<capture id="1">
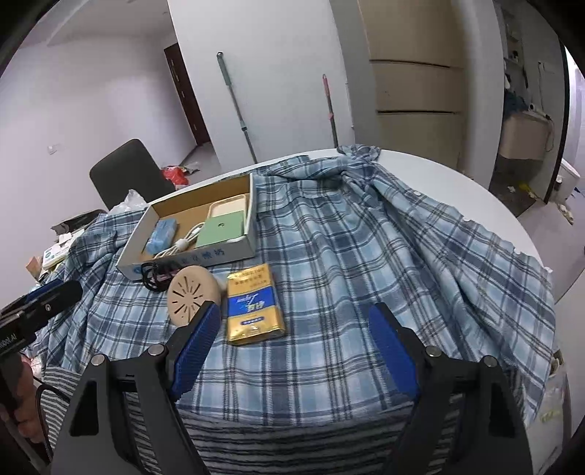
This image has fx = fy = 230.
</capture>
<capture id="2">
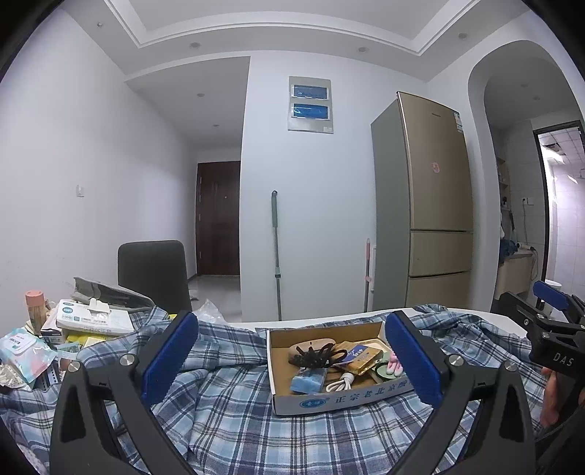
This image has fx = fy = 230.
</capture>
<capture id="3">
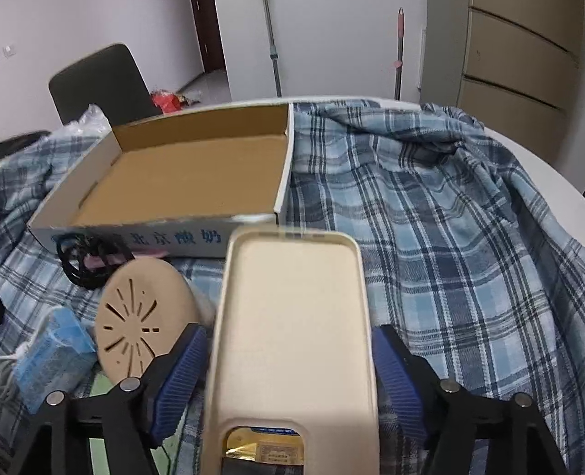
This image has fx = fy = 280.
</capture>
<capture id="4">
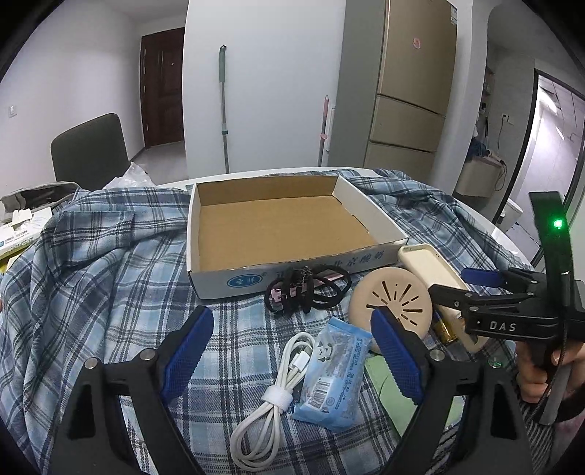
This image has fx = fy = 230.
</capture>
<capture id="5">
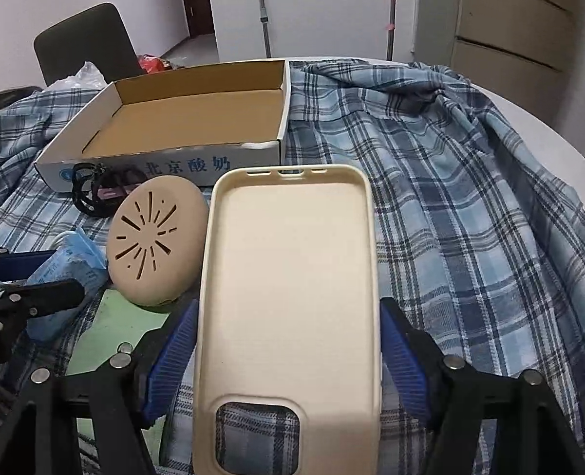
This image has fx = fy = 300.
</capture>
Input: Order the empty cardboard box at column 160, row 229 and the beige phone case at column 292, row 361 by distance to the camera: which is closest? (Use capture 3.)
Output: beige phone case
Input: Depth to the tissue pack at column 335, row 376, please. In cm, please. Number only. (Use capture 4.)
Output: 12.6
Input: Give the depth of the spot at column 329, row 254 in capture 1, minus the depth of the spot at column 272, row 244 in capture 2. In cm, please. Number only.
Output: -120.9
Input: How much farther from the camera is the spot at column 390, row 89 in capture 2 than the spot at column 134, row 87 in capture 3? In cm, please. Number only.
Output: 59.5
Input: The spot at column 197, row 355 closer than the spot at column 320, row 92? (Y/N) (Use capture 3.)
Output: Y
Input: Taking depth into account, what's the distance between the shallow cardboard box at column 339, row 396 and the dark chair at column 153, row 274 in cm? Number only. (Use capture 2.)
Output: 96.8
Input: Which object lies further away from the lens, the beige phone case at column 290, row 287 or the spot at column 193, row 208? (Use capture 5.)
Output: spot at column 193, row 208
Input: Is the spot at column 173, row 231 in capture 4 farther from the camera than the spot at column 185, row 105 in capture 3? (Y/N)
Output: N
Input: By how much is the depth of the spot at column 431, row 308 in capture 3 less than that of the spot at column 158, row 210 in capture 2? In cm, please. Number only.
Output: 235.4
